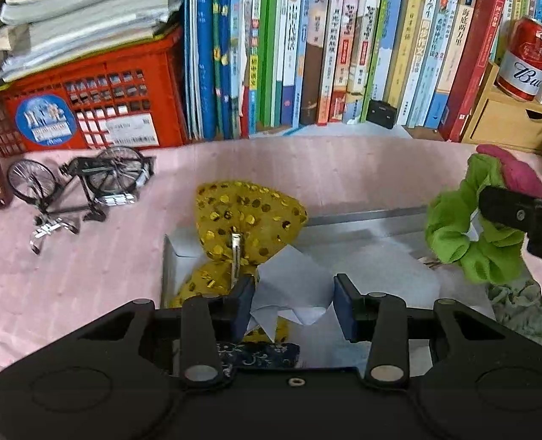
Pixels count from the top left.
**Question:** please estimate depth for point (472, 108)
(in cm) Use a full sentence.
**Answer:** The camera is separated from point (472, 108) by 34.5 cm.

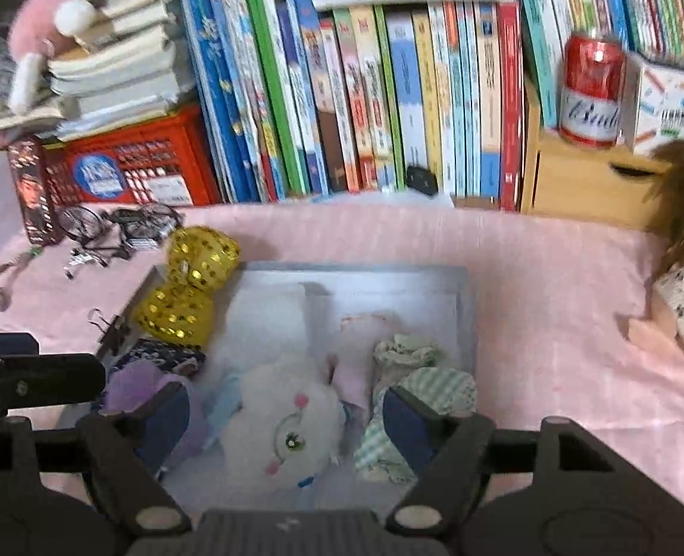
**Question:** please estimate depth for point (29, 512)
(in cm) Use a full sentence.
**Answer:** The camera is separated from point (29, 512) by 4.6 cm.

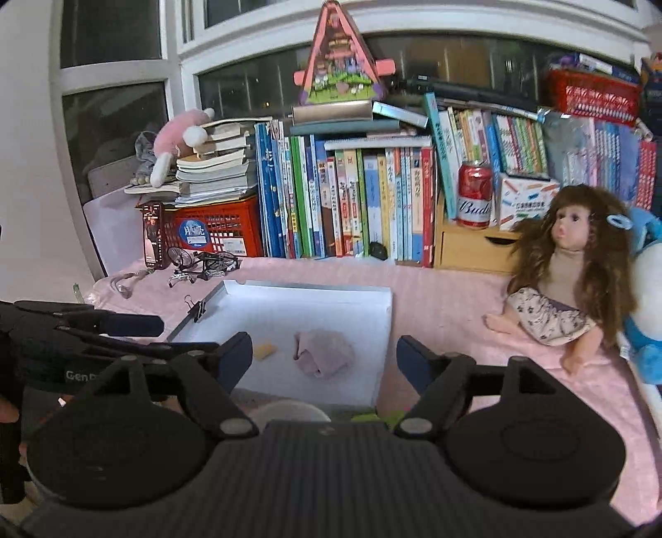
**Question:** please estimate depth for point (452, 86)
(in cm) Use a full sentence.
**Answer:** The camera is separated from point (452, 86) by 48.3 cm.

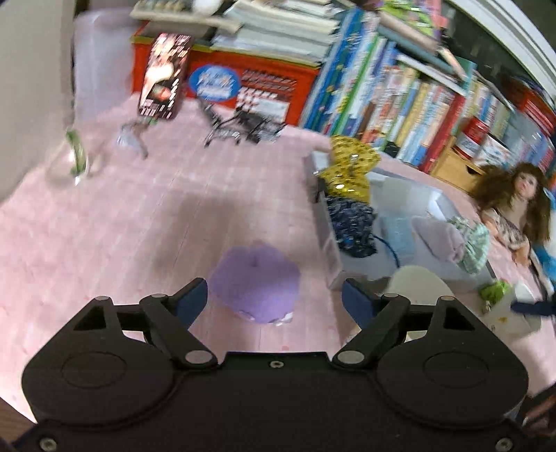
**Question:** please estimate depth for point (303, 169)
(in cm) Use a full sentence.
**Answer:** The camera is separated from point (303, 169) by 40.8 cm.

